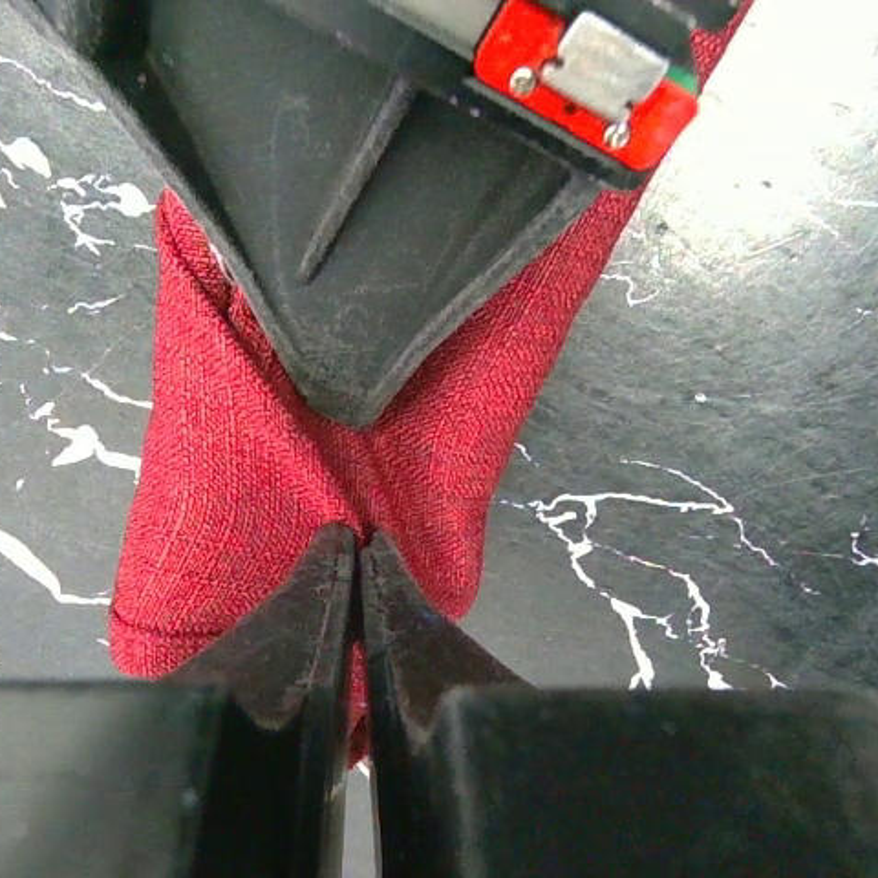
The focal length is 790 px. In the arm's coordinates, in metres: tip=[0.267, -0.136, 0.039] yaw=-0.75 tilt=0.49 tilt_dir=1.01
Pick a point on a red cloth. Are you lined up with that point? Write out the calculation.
Red cloth: pixel (255, 471)
Going straight down, the gripper lands at: (369, 479)
Gap right in the image ≈ -0.018 m
Gap up in the image ≈ 0.015 m
Image right, in the arm's axes = (cos(yaw), sin(yaw)) = (cos(-0.75), sin(-0.75)) = (0.732, -0.682)
Image up, in the arm's axes = (-sin(yaw), cos(yaw)) = (0.682, 0.732)
Move = gap right × image right + gap up × image up = -0.018 × (0.732, -0.682) + 0.015 × (0.682, 0.732) = (-0.003, 0.023) m
New position = tip + move = (0.267, -0.136) + (-0.003, 0.023) = (0.264, -0.113) m
Distance to move = √((-0.003)² + 0.023²) = 0.023 m
Lined up (within 0.02 m)? 0.023 ≥ 0.02, so no
